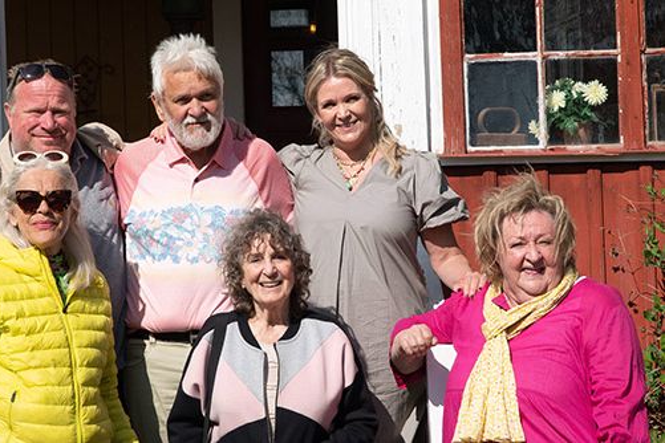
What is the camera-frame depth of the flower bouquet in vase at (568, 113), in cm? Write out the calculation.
Edges: (528, 123), (605, 123)
True size parallel to the image plane ≈ 33.7 cm
Apparent size = 605 - 528 = 77 px
Focal length ≈ 1250 px
Distance = focal length × true size / apparent size = 1250 × 33.7 / 77 = 547.1 cm
